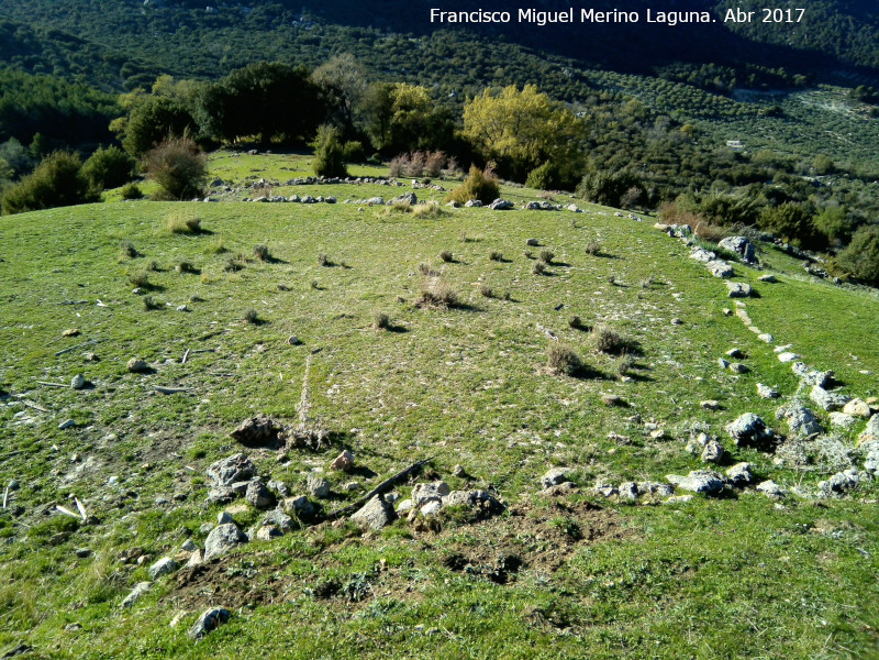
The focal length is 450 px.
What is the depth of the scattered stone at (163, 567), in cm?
509.4
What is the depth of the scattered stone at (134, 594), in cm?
479.7
